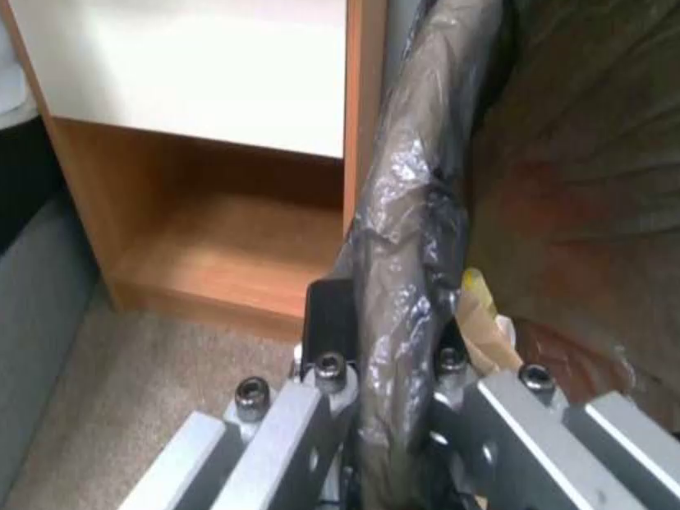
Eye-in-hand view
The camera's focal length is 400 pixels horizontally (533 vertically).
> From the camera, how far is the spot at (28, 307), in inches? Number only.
20
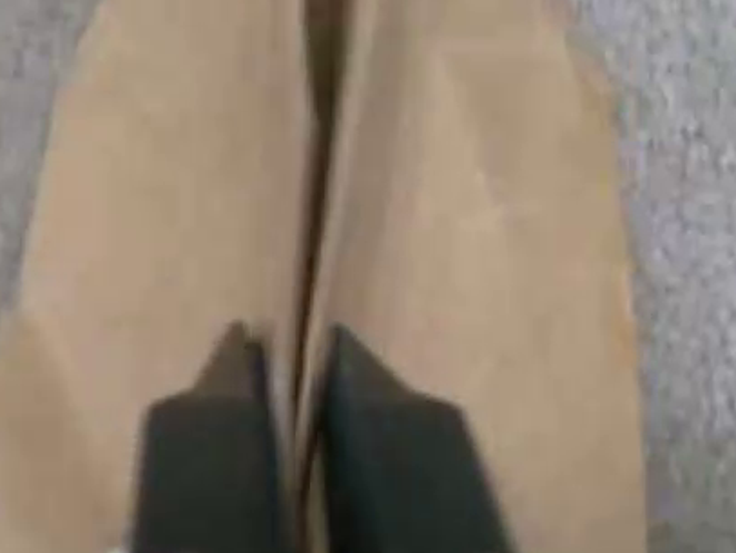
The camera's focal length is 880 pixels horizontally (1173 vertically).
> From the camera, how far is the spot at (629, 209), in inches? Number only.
6
